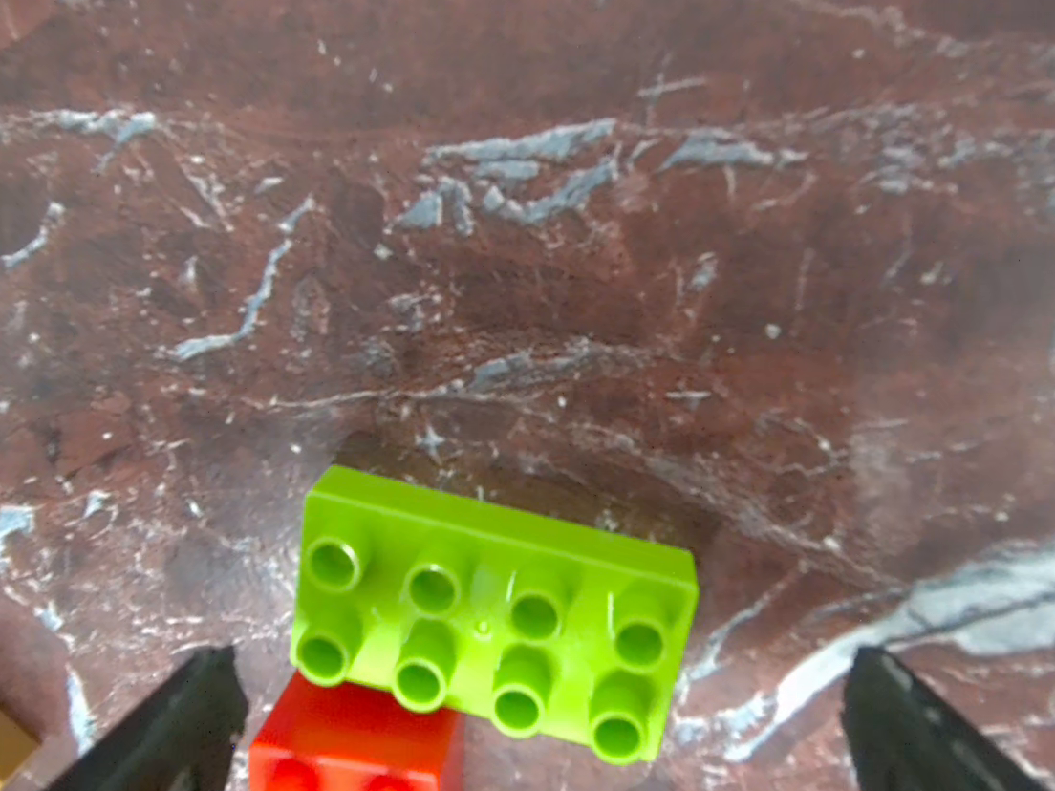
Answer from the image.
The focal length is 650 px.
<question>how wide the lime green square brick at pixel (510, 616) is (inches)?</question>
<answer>I'd put it at 1.2 inches.</answer>
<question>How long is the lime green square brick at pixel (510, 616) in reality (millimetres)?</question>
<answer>Around 59 millimetres, longest side.</answer>
